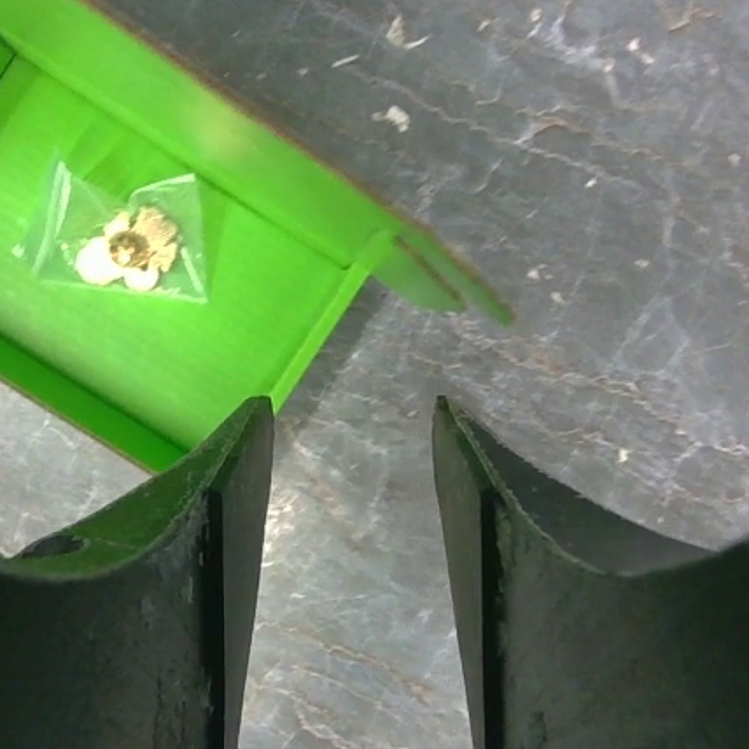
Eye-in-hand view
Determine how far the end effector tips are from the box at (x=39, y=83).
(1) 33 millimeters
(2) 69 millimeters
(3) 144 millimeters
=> (3)
